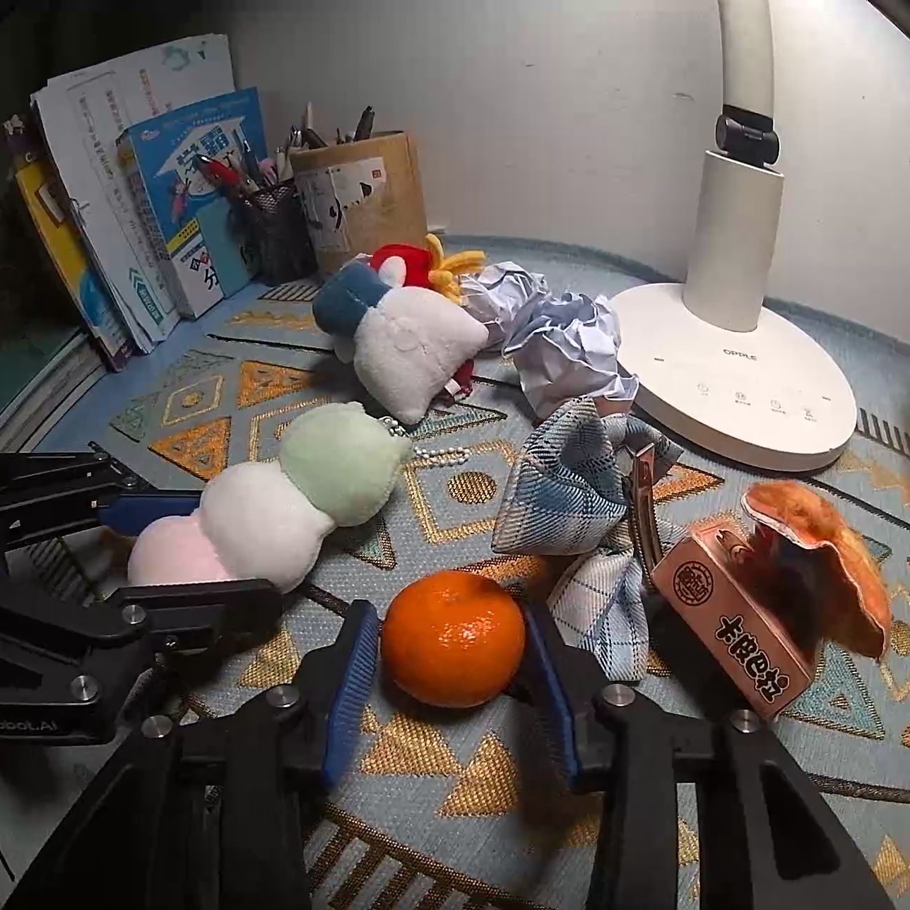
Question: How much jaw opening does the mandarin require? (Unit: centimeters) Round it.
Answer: 4 centimetres

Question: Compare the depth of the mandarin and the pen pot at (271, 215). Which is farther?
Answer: the pen pot

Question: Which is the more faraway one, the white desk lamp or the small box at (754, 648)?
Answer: the white desk lamp

